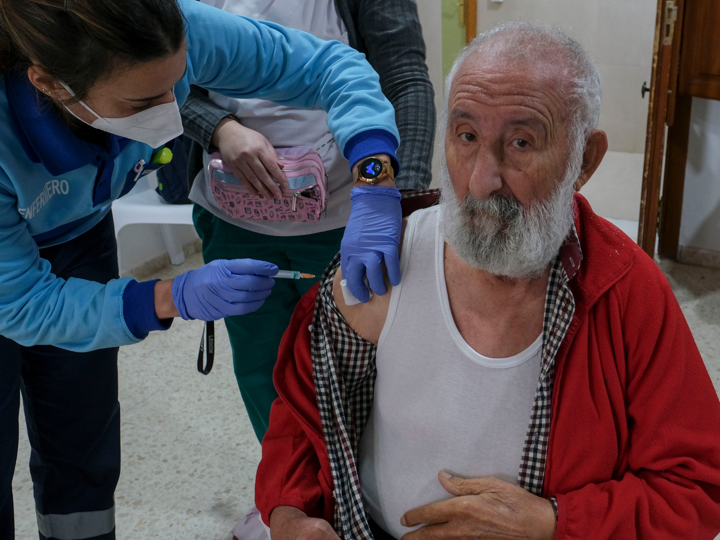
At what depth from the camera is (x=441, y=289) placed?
46.0 inches

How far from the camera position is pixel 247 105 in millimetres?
1604

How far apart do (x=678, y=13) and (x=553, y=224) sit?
240 centimetres

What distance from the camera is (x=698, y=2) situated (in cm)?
299

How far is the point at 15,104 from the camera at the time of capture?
106 centimetres

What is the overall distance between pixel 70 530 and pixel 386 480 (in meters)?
0.72

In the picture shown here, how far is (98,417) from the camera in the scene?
1.48 m

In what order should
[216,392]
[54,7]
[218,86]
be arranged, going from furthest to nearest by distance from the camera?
[216,392] → [218,86] → [54,7]

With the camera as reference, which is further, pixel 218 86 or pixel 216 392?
pixel 216 392

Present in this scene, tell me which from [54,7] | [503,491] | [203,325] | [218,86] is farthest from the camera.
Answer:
[203,325]

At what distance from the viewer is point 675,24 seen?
2997 millimetres

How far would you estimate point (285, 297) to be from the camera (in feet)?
5.55

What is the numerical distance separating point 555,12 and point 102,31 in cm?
506

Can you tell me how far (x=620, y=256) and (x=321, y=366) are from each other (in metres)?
0.49

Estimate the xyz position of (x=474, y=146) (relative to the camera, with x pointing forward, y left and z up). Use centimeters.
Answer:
(109, -17, 18)

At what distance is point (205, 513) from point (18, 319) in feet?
3.79

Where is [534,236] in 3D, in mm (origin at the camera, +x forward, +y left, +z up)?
(1076, -251, 48)

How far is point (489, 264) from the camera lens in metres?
1.10

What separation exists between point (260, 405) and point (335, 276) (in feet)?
2.22

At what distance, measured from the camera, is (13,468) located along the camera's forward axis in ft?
4.52

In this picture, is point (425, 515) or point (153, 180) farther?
point (153, 180)

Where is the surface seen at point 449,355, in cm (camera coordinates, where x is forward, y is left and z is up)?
(114, -14, -13)
